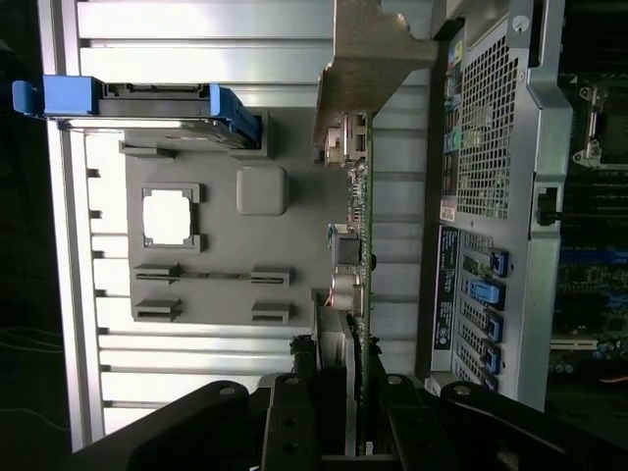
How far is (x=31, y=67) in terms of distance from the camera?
1.176m

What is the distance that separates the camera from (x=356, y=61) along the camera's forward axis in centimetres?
8.8

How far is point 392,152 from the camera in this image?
36.2cm

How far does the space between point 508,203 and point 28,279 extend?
1.493 m

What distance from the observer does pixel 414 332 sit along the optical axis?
38.3 cm

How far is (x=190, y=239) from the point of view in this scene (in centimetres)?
35.8

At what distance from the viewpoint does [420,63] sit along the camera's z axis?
8.8cm

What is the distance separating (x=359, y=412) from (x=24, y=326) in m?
1.563

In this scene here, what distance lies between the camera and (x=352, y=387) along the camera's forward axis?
11.8 centimetres

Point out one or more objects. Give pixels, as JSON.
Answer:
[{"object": "gpu", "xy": [360, 231]}]

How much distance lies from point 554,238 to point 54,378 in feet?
5.199

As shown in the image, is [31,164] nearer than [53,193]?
No

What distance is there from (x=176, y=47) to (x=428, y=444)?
38.6 centimetres

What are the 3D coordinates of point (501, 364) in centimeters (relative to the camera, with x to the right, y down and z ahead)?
(11.4, 7.5, 23.1)

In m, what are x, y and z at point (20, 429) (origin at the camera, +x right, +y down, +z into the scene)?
(-1.038, 0.670, 1.355)

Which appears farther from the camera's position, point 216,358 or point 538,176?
point 216,358

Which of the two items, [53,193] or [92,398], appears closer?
[53,193]

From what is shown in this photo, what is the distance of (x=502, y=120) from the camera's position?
0.776 ft
